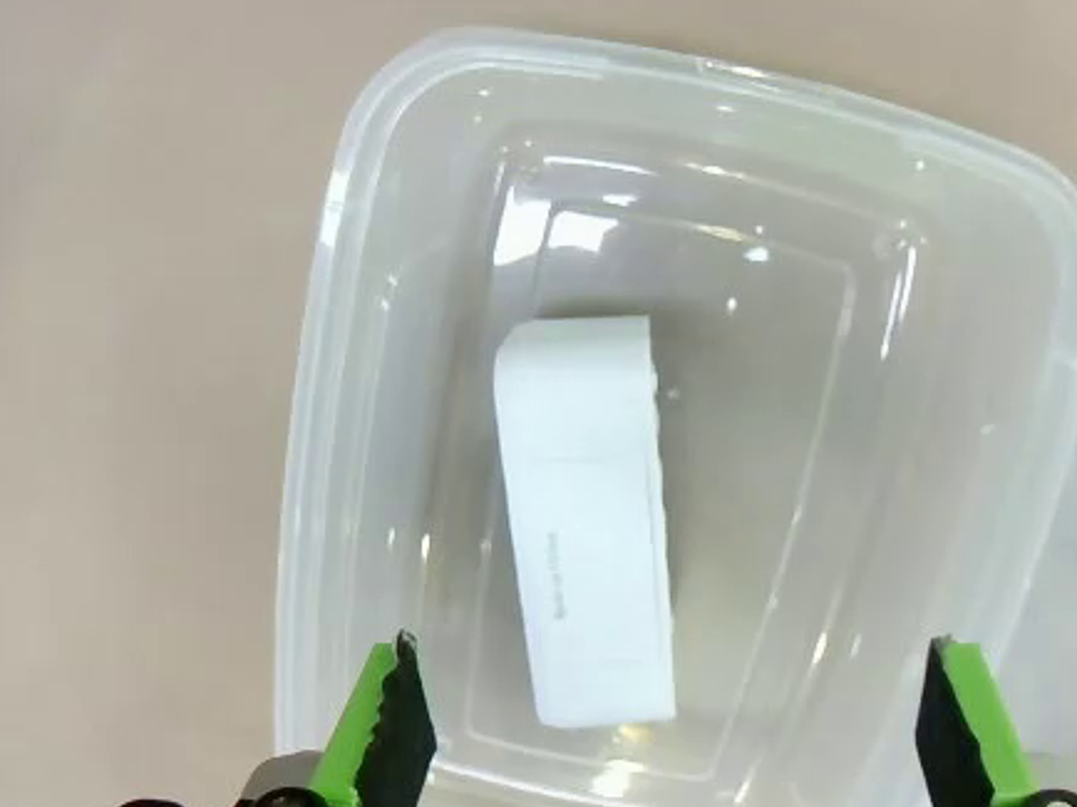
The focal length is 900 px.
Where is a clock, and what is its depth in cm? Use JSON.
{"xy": [586, 520], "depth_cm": 27.4}
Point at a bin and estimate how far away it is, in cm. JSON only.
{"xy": [698, 70], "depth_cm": 20.5}
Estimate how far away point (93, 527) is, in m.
0.360
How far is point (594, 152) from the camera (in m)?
0.304
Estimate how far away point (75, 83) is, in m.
0.307
